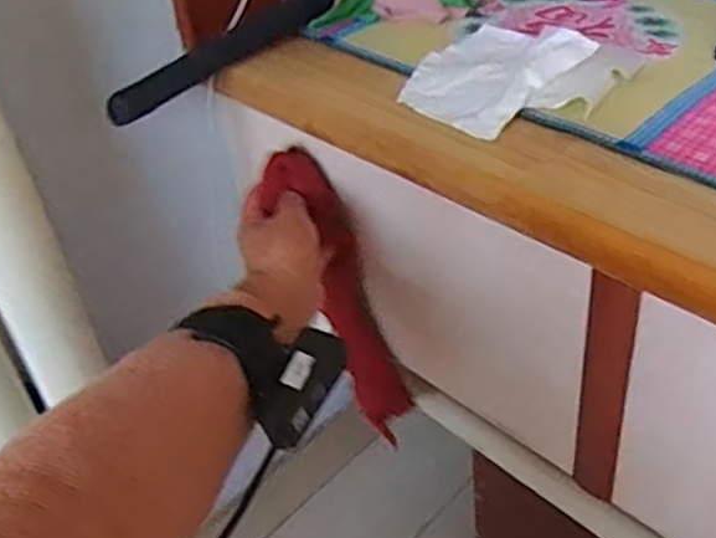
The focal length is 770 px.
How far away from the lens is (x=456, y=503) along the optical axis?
1050 millimetres

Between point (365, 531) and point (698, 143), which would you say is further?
point (365, 531)

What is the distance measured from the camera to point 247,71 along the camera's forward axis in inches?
24.76

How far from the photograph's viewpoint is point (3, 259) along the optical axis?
56.3 cm

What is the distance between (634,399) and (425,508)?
1.968 ft

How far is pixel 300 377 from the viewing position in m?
0.467

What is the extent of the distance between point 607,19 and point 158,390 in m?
0.488

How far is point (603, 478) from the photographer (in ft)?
1.933

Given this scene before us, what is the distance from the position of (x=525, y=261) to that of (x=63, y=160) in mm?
400

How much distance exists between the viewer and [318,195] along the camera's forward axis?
0.652 metres

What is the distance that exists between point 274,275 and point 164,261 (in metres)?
0.222

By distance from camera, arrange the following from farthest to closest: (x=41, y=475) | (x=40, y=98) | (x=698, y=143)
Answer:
1. (x=40, y=98)
2. (x=698, y=143)
3. (x=41, y=475)

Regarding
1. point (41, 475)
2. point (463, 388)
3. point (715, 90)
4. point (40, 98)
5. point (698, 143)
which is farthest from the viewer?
point (463, 388)

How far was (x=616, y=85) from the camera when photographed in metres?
0.536

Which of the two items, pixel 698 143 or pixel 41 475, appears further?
pixel 698 143

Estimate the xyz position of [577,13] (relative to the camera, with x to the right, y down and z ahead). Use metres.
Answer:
(0.198, -0.231, 0.665)

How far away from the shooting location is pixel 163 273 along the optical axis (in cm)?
72.5

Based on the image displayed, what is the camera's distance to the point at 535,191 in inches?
17.98

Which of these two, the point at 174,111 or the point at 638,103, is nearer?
the point at 638,103

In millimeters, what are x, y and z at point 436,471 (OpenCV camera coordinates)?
(109, 276, 1081)

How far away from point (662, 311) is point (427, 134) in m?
0.197

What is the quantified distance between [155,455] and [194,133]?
0.362m

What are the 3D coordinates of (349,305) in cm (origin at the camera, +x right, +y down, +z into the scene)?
(-0.6, 3.1, 69.9)
